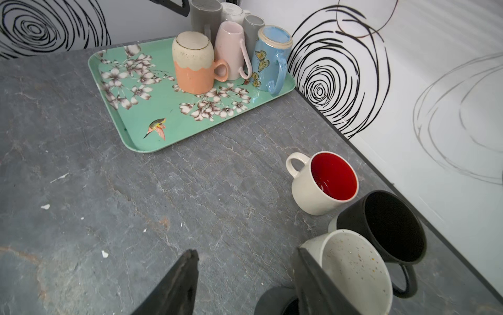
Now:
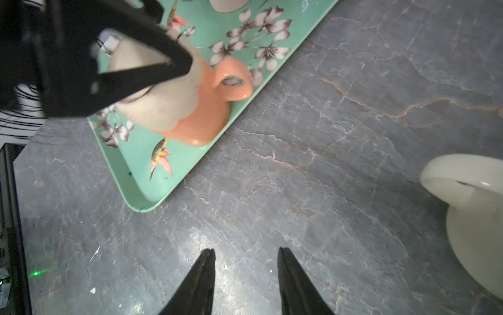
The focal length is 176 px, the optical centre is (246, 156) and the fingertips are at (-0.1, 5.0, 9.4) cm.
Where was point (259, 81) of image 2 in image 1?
[231, 114]
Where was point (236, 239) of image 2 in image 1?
[202, 182]
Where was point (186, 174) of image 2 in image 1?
[174, 142]
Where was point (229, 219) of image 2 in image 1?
[200, 172]
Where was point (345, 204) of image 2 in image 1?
[260, 175]
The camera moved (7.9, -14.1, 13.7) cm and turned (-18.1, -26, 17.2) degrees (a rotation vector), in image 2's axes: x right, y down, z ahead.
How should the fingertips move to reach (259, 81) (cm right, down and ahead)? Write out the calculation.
Match in image 1: (231, 114)
Lens distortion: small
Corrected for the turn = (231, 114) rotated by (18.1, 26, -17.2) degrees = (293, 38)
Parallax in y = 38 - 81 = -43 px
Pixels from centre = 38 - 156 = -118 px
Depth = (focal length * move down - pixels from centre * move ahead) / parallax = (176 * (-14.1) - (-118) * 13.7) / (-43) = (-2481.6 - (-1616.6)) / (-43) = -865 / (-43) = 20.1 cm
Right of the camera: about 1.5 cm
Down from the camera: about -7.9 cm
From the fingertips = (right, down, depth) - fingertips = (1.5, -7.9, 20.1) - (-0.1, 5.0, 9.4) = (1.6, -12.9, 10.7) cm
Between the fingers? no
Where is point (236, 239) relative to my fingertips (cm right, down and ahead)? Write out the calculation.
Match in image 1: (202, 182)
Lens distortion: small
Corrected for the turn = (202, 182) rotated by (18.1, 26, -17.2) degrees = (284, 125)
Parallax in y = 125 - 239 = -114 px
Pixels from centre = 125 - 156 = -31 px
Depth = (focal length * move down - pixels from centre * move ahead) / parallax = (176 * (-14.1) - (-31) * 13.7) / (-114) = (-2481.6 - (-424.7)) / (-114) = -2056.9 / (-114) = 18.0 cm
Right of the camera: about -1.0 cm
Down from the camera: about 8.0 cm
From the fingertips = (right, down, depth) - fingertips = (-1.0, 8.0, 18.0) - (-0.1, 5.0, 9.4) = (-0.9, 3.0, 8.6) cm
Between the fingers? no
